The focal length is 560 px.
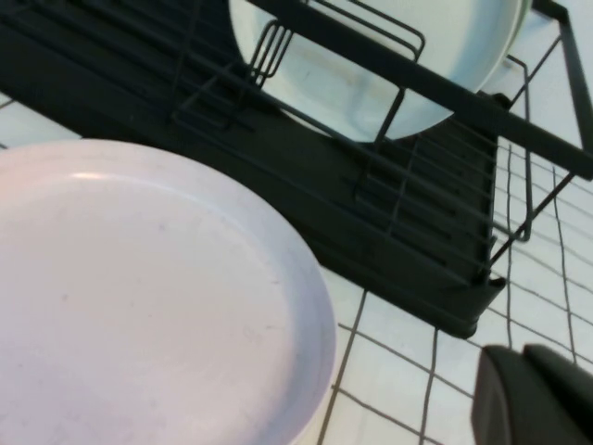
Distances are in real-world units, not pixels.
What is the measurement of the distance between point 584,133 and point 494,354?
23.6 centimetres

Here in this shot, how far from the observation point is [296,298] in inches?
11.47

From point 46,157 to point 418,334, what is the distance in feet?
0.733

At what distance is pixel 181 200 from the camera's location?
0.313 m

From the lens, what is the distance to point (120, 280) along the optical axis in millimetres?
269

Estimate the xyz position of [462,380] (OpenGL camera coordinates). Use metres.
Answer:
(0.097, -0.085, -0.314)

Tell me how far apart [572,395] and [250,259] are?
0.738 ft

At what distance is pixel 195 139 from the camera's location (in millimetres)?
337

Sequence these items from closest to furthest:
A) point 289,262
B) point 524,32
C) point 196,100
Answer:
point 289,262, point 196,100, point 524,32

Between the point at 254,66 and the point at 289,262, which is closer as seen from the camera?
the point at 289,262

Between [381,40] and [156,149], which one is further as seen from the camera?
[381,40]

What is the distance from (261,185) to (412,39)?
14.4 cm

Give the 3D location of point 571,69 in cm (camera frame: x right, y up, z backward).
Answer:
(18.9, 10.7, -37.8)

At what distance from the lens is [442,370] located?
1.028ft

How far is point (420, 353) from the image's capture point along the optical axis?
316mm

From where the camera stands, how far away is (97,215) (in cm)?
28.8

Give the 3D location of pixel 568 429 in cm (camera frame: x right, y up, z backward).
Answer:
(4.1, -2.9, -8.3)

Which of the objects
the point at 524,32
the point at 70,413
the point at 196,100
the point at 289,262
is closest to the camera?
the point at 70,413

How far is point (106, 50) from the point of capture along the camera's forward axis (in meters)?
0.368

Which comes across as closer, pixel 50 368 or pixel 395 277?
pixel 50 368

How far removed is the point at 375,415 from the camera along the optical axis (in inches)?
10.88

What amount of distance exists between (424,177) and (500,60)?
0.095m

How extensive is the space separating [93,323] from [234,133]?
0.527 ft
